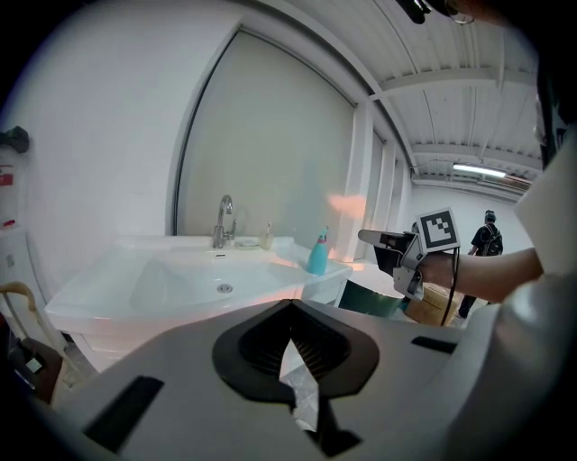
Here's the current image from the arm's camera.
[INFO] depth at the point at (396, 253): 22.3 cm
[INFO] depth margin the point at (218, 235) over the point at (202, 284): 11.1 cm
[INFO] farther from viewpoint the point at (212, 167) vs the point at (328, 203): the point at (328, 203)
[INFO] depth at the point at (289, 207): 110.6 cm
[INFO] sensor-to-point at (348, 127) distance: 135.9 cm
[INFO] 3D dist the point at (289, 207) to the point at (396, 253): 93.5 cm
